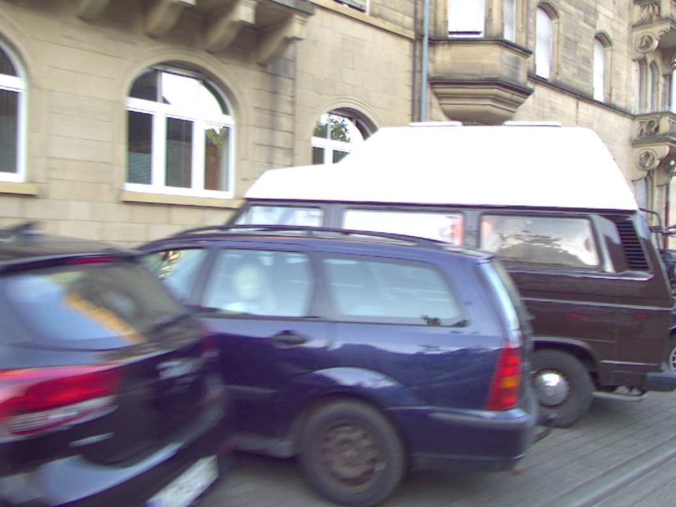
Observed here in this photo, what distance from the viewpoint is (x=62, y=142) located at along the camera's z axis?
788cm

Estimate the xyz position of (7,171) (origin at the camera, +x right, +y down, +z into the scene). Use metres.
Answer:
(-4.16, -1.00, 7.68)

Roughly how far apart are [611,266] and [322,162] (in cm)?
262

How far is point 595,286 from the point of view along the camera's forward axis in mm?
5366

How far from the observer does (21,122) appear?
25.5 ft

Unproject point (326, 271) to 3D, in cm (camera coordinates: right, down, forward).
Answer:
(-8, 11, 392)

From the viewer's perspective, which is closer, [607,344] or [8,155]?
[607,344]

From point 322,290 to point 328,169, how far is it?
8.50ft

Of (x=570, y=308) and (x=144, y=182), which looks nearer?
(x=570, y=308)

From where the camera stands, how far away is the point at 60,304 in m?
2.27

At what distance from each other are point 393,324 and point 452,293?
148cm

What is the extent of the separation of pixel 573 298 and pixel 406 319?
149 cm

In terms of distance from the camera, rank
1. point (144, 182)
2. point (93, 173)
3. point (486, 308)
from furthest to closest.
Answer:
1. point (144, 182)
2. point (93, 173)
3. point (486, 308)

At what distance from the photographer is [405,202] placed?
19.1ft

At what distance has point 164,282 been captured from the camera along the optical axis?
302 centimetres

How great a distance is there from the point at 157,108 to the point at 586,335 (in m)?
6.52

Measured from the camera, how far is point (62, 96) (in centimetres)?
788

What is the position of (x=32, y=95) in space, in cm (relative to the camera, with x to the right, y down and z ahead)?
(-380, -190, 763)

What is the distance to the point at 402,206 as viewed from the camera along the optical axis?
5.82 metres

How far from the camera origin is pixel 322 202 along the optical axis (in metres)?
6.07

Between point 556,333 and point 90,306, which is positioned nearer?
point 90,306

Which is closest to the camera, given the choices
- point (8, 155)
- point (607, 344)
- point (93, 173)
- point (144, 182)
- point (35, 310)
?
point (35, 310)

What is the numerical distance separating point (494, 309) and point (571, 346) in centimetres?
235
